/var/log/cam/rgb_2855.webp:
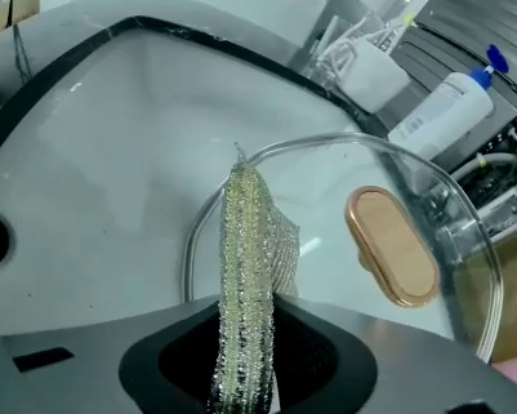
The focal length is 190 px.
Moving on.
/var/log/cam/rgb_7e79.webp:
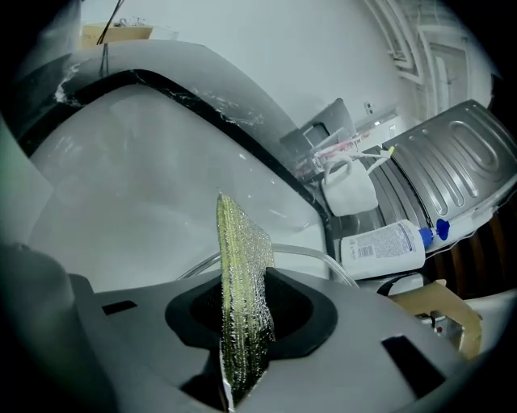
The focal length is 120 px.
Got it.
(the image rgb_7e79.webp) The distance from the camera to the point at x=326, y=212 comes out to 0.198 m.
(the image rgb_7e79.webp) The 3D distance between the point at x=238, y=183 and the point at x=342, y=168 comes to 0.190 m.
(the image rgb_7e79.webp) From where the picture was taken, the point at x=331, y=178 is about 0.209 m away.
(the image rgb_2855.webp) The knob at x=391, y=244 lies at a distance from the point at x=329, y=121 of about 0.226 m.
